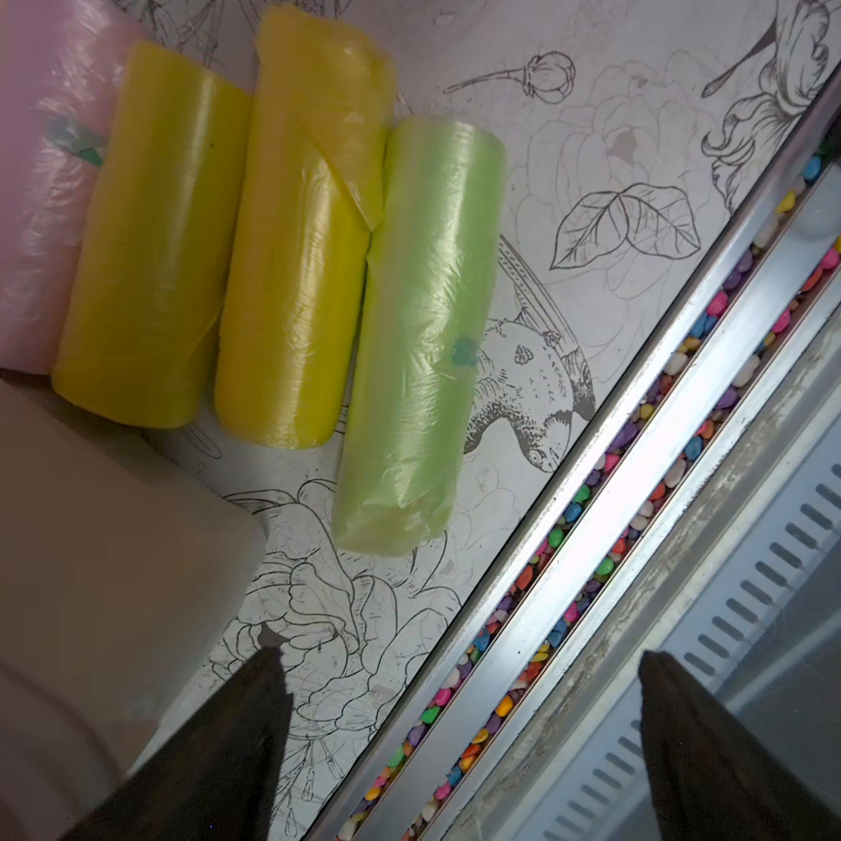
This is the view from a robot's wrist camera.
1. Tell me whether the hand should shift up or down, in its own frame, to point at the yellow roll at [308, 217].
The gripper should go up.
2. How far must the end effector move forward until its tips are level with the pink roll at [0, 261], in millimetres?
About 114 mm, forward only.
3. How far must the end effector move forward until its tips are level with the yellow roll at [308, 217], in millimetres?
About 115 mm, forward only.
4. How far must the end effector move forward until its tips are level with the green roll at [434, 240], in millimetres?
About 115 mm, forward only.
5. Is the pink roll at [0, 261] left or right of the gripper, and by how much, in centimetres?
Best guess: 16.9 cm to the left.
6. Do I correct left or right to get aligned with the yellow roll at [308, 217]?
For the yellow roll at [308, 217], it's left.
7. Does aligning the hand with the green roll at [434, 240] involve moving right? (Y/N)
N
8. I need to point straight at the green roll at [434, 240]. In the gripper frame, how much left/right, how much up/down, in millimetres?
Move 11 mm to the left and 63 mm up.
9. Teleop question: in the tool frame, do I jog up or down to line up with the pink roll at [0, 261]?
To aim directly at the pink roll at [0, 261], the end effector must shift, in its own frame, up.
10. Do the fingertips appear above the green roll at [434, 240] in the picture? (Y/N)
N.
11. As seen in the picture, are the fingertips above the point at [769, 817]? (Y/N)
Y.
